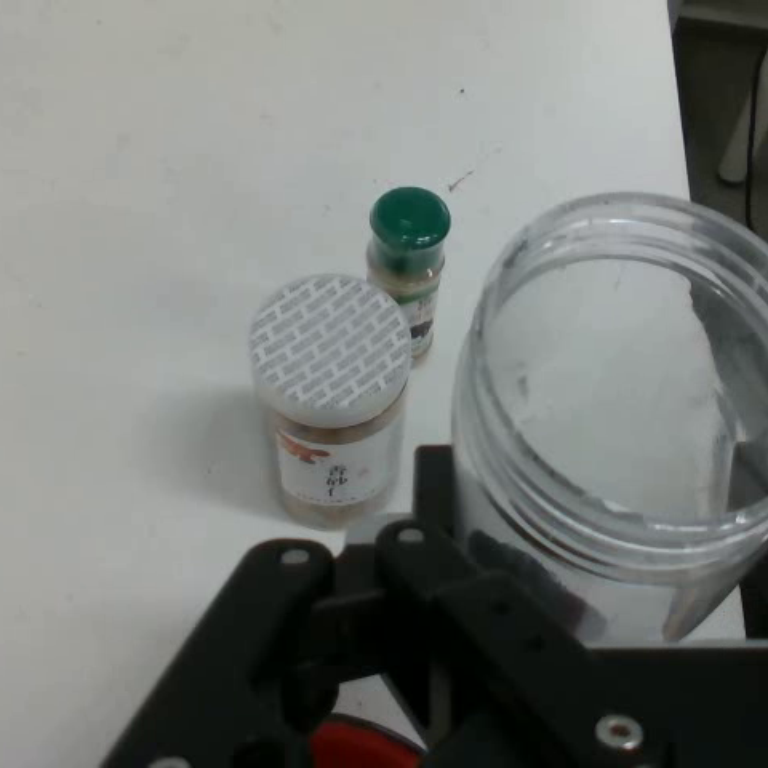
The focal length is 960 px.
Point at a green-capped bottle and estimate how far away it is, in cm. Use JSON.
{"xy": [408, 255], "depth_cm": 43.5}
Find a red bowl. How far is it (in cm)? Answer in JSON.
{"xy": [354, 743], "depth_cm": 35.8}
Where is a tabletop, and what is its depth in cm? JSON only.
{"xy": [117, 242], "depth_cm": 54.2}
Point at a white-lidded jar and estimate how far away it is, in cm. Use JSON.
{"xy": [332, 402], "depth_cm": 36.4}
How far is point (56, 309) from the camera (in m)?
0.515
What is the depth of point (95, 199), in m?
0.556
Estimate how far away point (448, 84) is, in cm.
63.1
